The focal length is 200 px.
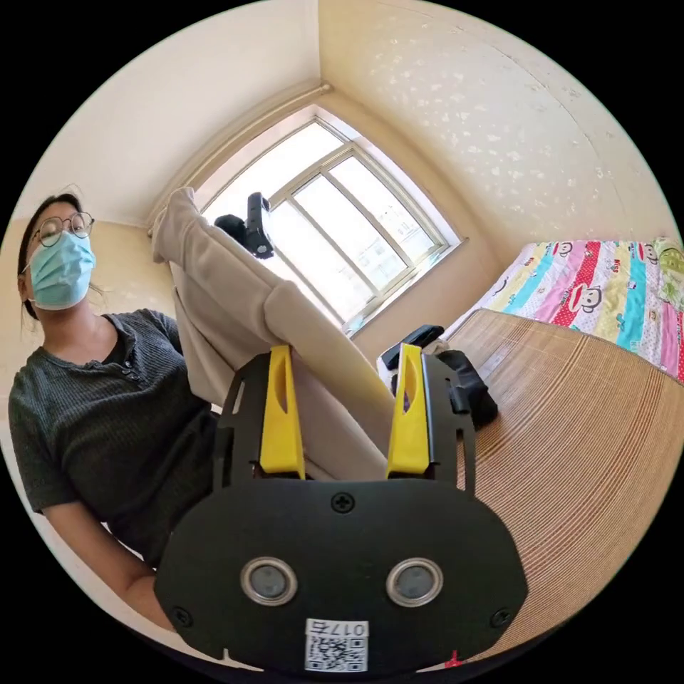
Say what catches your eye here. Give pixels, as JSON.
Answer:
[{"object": "woven mat", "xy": [570, 456]}, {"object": "window", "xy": [342, 214]}, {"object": "patterned bedsheet", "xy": [605, 292]}]

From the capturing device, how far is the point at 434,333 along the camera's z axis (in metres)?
0.873
